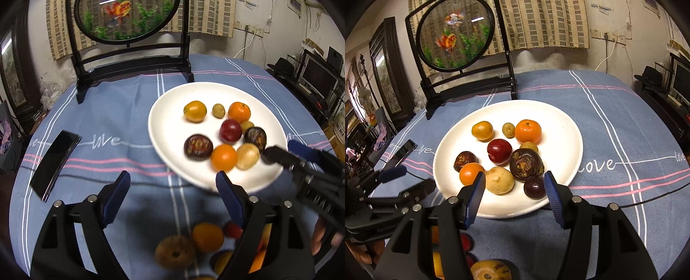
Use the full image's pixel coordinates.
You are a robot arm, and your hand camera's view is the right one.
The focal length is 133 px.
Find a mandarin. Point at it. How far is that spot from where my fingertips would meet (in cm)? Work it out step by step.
Where the fingertips would meet: pixel (516, 177), depth ≈ 12.9 cm
Mandarin: pixel (528, 131), depth ≈ 20.8 cm
Ahead = object depth − fingertip depth = 20.8 − 12.9 = 7.9 cm
Right of the fingertips ≈ 1.9 cm
Down from the fingertips ≈ -5.1 cm
Straight-line distance = √(ahead² + right² + down²) = √(7.9² + 1.9² + (-5.1)²) = 9.6 cm
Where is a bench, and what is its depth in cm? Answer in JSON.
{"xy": [625, 112], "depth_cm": 23.6}
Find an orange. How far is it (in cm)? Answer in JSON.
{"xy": [471, 173], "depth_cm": 16.6}
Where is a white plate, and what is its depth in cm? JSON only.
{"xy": [560, 120], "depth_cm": 23.5}
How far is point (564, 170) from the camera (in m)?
0.168
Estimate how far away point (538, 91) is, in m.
0.377
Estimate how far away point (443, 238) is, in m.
0.044
